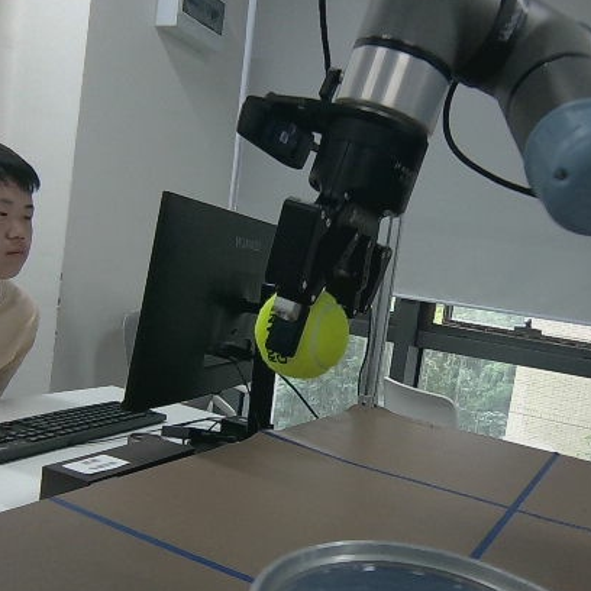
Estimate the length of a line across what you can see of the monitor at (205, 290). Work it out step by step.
True size ≈ 31.5 cm
Endpoints: (185, 400), (221, 208)
Size in pixels = √((221 - 185)² + (400 - 208)²) = 195 px
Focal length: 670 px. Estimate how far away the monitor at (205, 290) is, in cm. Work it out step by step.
Depth = focal length × true size / size in pixels = 670 × 31.5 / 195 = 108.2 cm
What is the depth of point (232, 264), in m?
1.146
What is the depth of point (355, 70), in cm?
46.3
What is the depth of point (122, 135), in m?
2.282
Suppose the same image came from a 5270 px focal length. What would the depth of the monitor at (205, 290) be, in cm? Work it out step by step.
Depth = focal length × true size / size in pixels = 5270 × 31.5 / 195 = 851.3 cm
